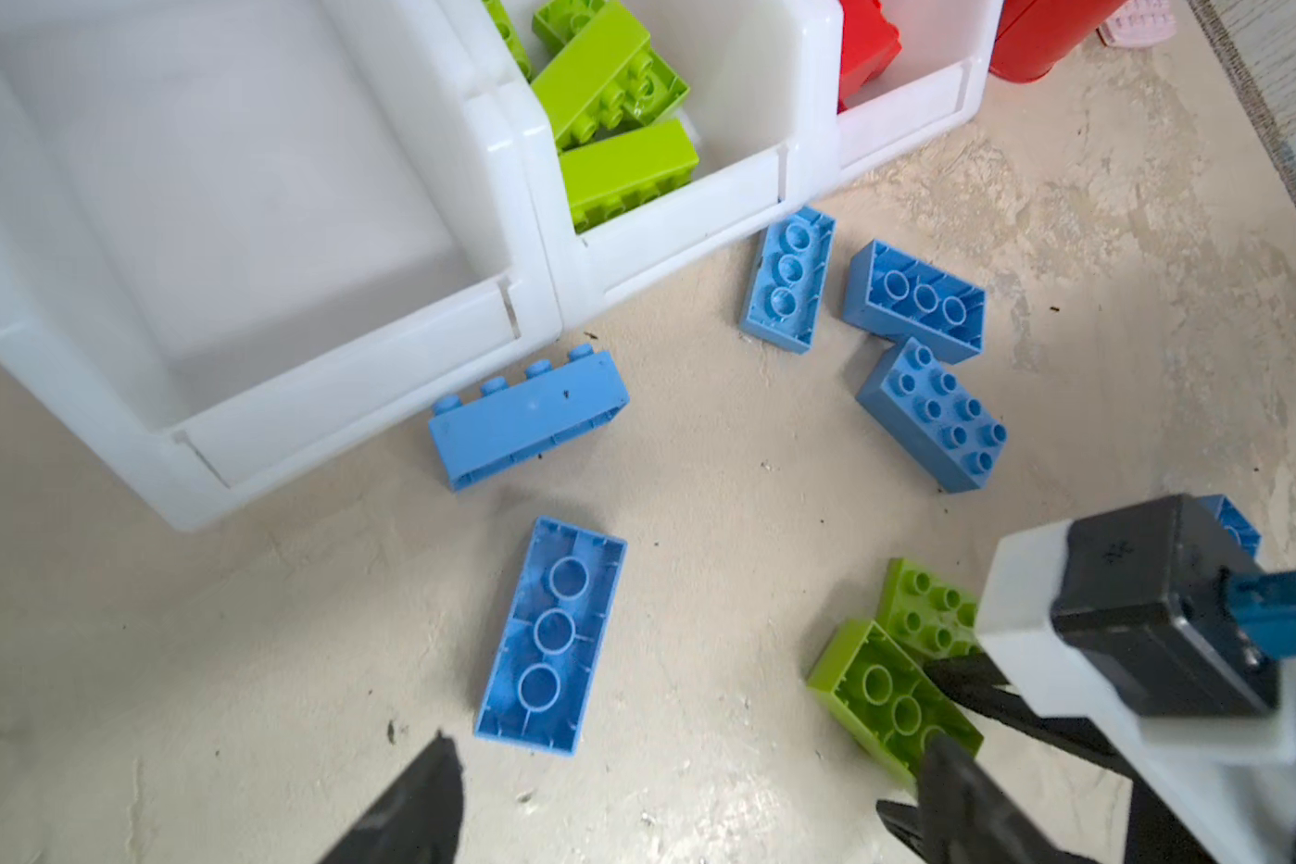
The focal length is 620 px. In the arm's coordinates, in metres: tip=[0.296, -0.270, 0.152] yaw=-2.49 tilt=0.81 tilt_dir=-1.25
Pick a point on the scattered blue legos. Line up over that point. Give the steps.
Scattered blue legos: pixel (551, 634)
Where the gripper would land: (566, 683)
Offset right in the picture ≈ -0.005 m
Offset up in the picture ≈ 0.014 m
Picture right, in the arm's axes = (cos(yaw), sin(yaw)) = (cos(-2.49), sin(-2.49)) = (-0.795, -0.606)
Picture up, in the arm's axes = (-sin(yaw), cos(yaw)) = (0.606, -0.795)
Move = offset right × picture right + offset up × picture up = -0.005 × (-0.795, -0.606) + 0.014 × (0.606, -0.795) = (0.012, -0.008) m
Goal = tip + move = (0.296, -0.270) + (0.012, -0.008) = (0.308, -0.278) m
Length of the move = √(0.012² + (-0.008)²) = 0.014 m
Lined up before the move (within 0.02 m)? 0.014 < 0.02, so yes
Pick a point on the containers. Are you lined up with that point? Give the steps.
Containers: pixel (673, 240)
Where the gripper would land: (566, 683)
Offset right in the picture ≈ 0.028 m
Offset up in the picture ≈ 0.142 m
Picture right, in the arm's axes = (cos(yaw), sin(yaw)) = (cos(-2.49), sin(-2.49)) = (-0.795, -0.606)
Picture up, in the arm's axes = (-sin(yaw), cos(yaw)) = (0.606, -0.795)
Move = offset right × picture right + offset up × picture up = 0.028 × (-0.795, -0.606) + 0.142 × (0.606, -0.795) = (0.064, -0.130) m
Goal = tip + move = (0.296, -0.270) + (0.064, -0.130) = (0.360, -0.400) m
Length of the move = √(0.064² + (-0.130)²) = 0.145 m
Lined up (within 0.02 m)? 0.145 ≥ 0.02, so no
